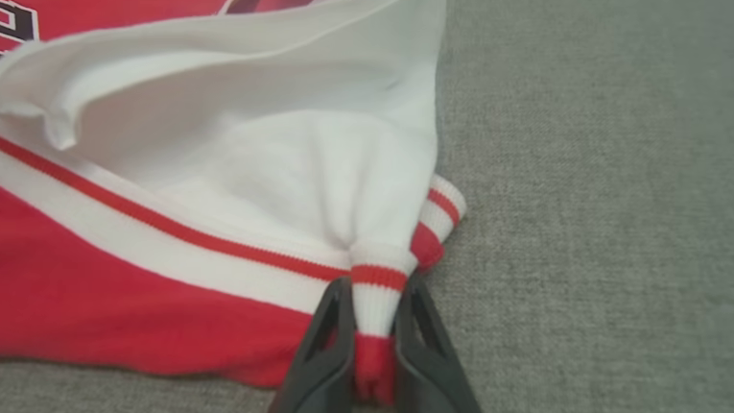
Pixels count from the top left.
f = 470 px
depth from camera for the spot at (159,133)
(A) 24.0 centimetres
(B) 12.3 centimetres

(B)

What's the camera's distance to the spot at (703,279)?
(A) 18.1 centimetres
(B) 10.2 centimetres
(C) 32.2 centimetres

(B)

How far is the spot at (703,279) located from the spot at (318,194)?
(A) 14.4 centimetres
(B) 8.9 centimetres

(B)

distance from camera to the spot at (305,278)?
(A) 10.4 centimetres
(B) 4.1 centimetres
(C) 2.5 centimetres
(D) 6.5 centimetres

(A)

